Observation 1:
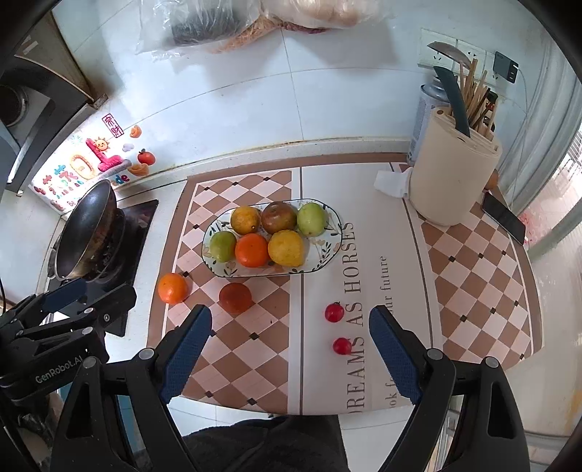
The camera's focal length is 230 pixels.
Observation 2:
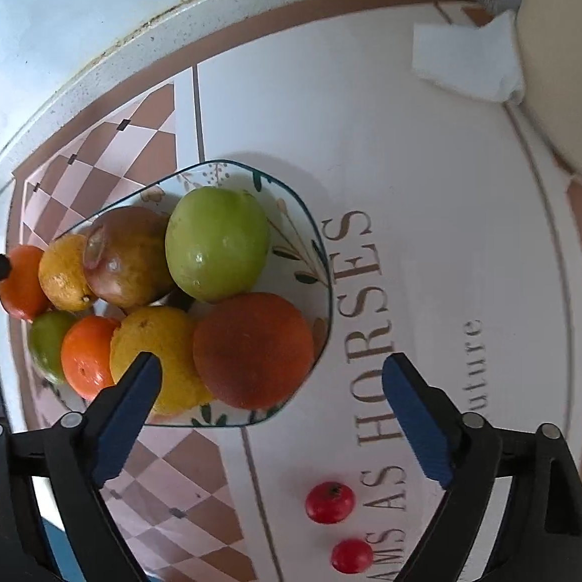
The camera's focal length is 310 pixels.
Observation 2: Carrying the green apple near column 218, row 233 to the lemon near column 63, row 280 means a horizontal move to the left in the frame.
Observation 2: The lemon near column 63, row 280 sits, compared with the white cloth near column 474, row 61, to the left in the photo.
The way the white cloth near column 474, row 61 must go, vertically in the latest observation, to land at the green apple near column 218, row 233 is down.
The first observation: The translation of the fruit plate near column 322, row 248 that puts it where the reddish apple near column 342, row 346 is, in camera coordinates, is 2.1 centimetres right, 15.1 centimetres down and 9.7 centimetres back.
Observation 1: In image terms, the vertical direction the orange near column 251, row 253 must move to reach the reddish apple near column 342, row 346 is down.
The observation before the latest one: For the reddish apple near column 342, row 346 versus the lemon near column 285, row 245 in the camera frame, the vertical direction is down.
